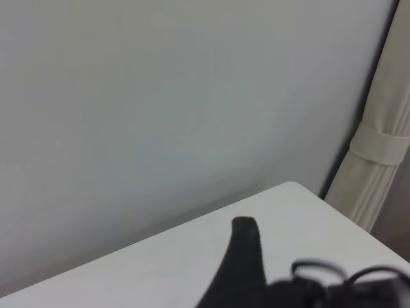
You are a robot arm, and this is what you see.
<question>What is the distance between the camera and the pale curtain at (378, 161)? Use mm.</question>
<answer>It's roughly 1268 millimeters from the lens.</answer>
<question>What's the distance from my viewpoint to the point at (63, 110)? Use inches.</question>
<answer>It's about 23.4 inches away.</answer>
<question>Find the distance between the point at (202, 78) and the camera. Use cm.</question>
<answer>Depth: 74.3 centimeters.</answer>
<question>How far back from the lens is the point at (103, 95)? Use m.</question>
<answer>Roughly 0.624 meters from the viewpoint.</answer>
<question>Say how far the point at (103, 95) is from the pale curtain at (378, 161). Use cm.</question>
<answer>Somewhere around 96.4 centimeters.</answer>
